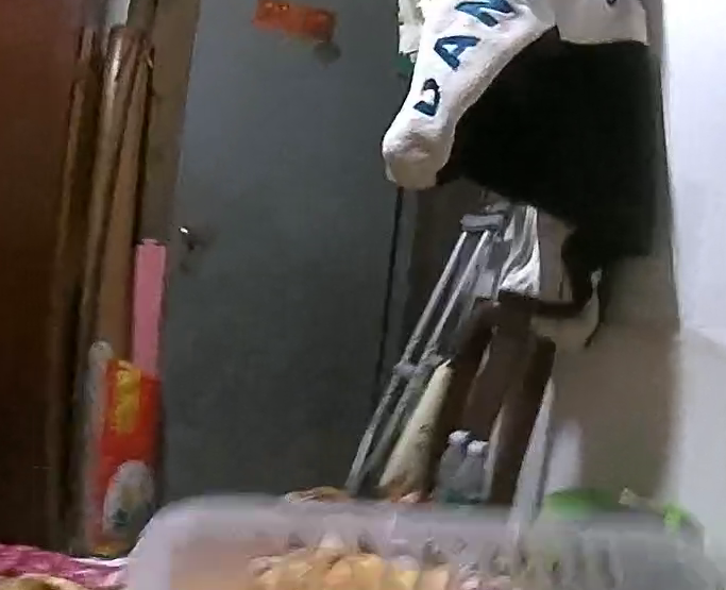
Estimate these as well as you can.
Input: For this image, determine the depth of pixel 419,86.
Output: 120.3 centimetres
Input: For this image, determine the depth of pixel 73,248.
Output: 233.9 centimetres
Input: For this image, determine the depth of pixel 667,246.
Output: 128.5 centimetres
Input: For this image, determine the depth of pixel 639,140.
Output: 131.1 centimetres
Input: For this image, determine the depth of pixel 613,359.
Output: 139.9 centimetres
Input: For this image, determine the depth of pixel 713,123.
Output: 119.5 centimetres
